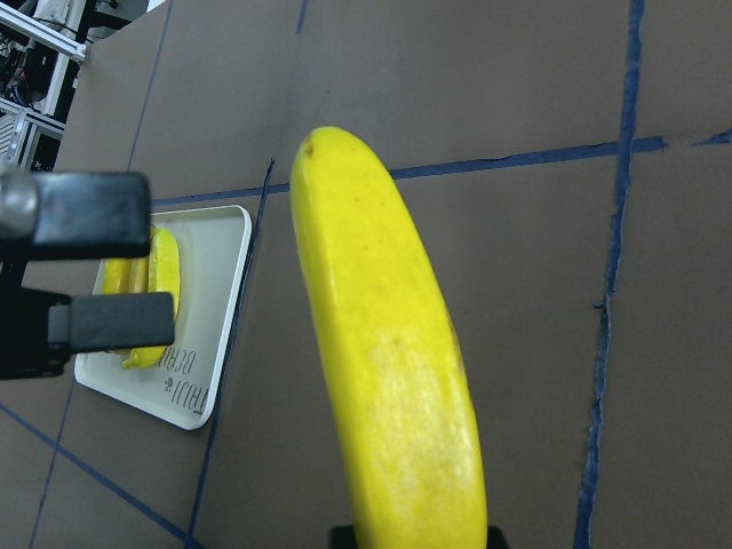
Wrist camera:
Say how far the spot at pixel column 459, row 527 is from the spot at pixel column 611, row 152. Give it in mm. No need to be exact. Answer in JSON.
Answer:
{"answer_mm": 325}
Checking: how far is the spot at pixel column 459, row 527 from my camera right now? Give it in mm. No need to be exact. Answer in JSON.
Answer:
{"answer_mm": 114}
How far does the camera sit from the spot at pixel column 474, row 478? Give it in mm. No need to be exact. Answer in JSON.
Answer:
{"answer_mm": 119}
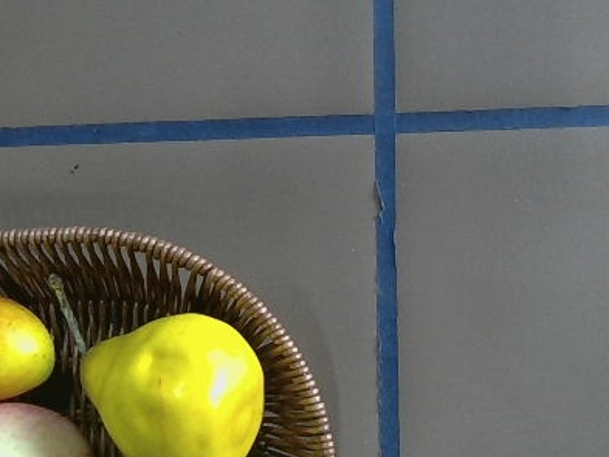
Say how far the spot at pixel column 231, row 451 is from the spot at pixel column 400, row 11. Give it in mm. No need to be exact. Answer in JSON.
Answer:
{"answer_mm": 225}
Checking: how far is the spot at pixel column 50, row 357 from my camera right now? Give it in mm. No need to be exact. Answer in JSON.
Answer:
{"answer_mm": 334}
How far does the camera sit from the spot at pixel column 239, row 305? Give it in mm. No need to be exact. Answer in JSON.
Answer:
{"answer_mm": 322}
